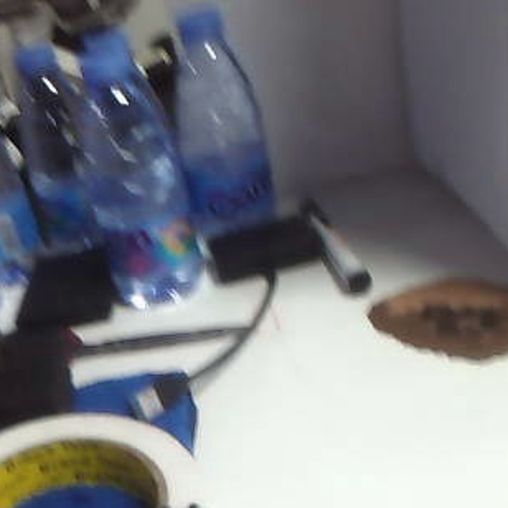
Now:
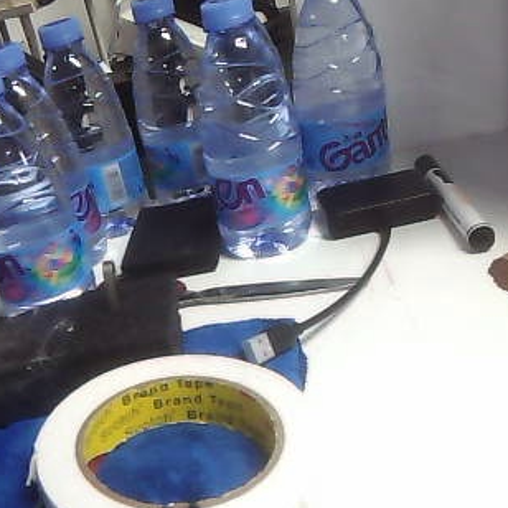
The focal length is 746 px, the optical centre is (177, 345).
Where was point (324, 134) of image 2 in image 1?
[210, 184]
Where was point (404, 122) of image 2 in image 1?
[286, 165]
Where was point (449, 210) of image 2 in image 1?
[330, 254]
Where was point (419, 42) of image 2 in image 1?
[299, 91]
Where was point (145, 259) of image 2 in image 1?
[38, 314]
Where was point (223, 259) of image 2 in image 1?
[118, 310]
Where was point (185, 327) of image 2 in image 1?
[77, 384]
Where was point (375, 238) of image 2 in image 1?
[262, 284]
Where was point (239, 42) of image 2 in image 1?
[120, 96]
